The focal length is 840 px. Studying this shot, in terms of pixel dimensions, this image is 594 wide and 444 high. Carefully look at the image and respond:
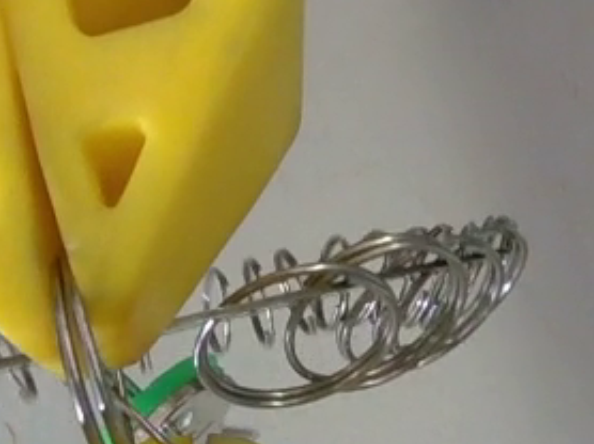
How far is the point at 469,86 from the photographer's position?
37.1cm

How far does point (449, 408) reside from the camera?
29.9cm

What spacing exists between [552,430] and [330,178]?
0.399ft

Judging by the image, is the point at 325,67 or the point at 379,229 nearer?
the point at 379,229

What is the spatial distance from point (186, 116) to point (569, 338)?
27.8 cm

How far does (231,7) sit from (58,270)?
24 millimetres

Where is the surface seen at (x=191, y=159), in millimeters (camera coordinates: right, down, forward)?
(-8, -5, 64)

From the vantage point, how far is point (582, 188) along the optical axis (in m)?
0.35

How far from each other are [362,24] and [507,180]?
9.8cm

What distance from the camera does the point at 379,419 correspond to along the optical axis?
294 millimetres

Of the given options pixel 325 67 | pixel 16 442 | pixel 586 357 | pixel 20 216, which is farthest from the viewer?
pixel 325 67

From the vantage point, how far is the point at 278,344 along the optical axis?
30.6 centimetres

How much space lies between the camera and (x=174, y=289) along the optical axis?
0.237 feet

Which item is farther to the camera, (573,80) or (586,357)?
(573,80)

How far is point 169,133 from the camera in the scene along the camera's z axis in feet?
0.21

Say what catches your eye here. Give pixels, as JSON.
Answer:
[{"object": "green key", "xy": [174, 385]}, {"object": "keyring", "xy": [364, 310]}]

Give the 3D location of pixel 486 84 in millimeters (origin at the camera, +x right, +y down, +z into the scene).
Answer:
(81, -60, 373)

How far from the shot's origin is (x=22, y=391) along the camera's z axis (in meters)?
0.28
